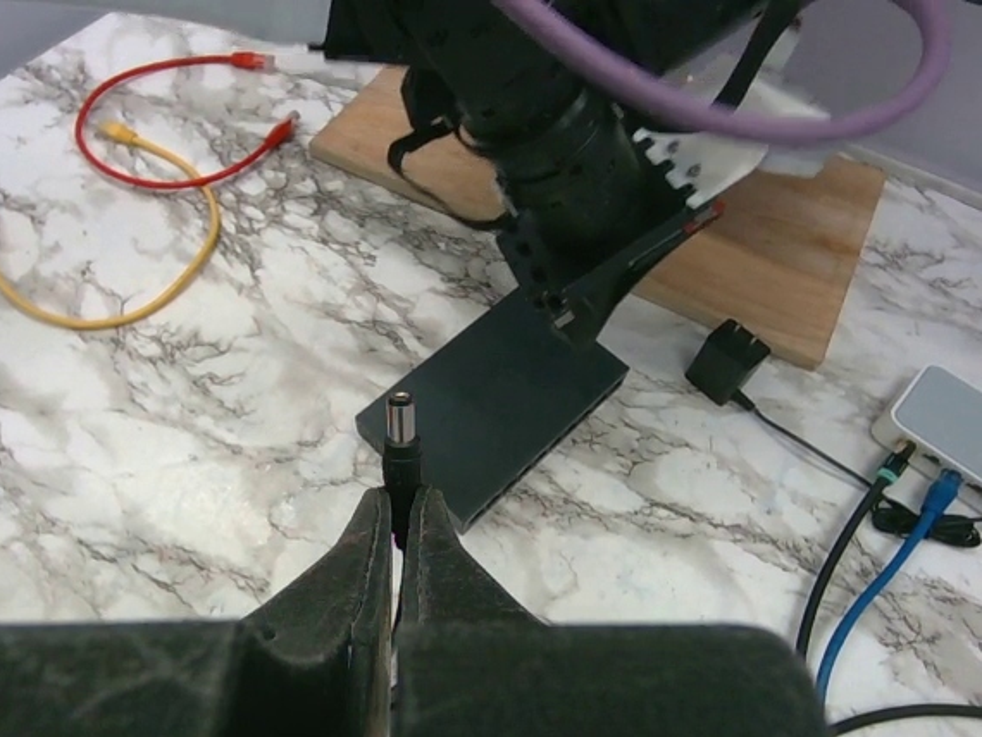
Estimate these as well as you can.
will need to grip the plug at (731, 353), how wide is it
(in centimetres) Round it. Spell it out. three centimetres
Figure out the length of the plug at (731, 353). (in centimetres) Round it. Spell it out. five centimetres
